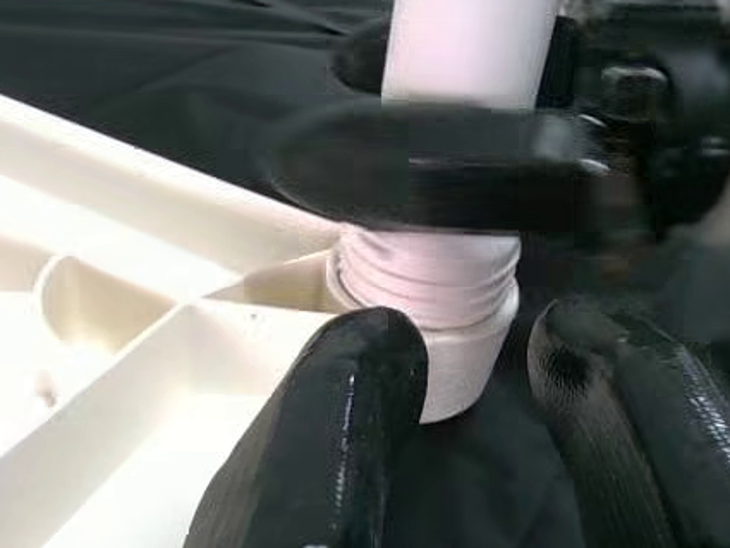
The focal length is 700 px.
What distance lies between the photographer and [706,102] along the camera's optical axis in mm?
136

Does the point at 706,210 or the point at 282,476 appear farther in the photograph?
the point at 706,210

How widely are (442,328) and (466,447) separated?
38 mm

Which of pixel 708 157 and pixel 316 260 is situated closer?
pixel 708 157

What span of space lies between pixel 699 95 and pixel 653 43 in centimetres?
1.5

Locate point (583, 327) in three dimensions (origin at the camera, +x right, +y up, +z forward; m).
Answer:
(0.027, -0.007, 0.084)

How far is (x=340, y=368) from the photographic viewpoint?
0.246 ft

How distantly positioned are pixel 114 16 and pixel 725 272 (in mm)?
370

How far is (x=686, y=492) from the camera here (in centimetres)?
5.7

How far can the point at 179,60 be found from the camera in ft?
1.231

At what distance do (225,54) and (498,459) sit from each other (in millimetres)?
301

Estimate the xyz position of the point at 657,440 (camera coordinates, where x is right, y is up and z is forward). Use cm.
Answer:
(2.7, -1.5, 6.1)

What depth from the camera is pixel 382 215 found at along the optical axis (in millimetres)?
140

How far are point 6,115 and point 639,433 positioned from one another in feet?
0.748

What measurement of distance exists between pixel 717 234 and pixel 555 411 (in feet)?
0.287

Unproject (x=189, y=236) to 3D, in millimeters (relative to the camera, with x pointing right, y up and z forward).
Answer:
(-53, 11, 211)

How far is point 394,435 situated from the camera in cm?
7.5

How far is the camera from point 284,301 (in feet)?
0.648

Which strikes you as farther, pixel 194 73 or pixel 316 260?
pixel 194 73

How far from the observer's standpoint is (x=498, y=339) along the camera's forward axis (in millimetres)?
187

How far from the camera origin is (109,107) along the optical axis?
0.315m

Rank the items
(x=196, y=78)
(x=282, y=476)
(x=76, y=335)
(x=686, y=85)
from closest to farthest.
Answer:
1. (x=282, y=476)
2. (x=686, y=85)
3. (x=76, y=335)
4. (x=196, y=78)

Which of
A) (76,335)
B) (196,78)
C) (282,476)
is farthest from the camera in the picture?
(196,78)
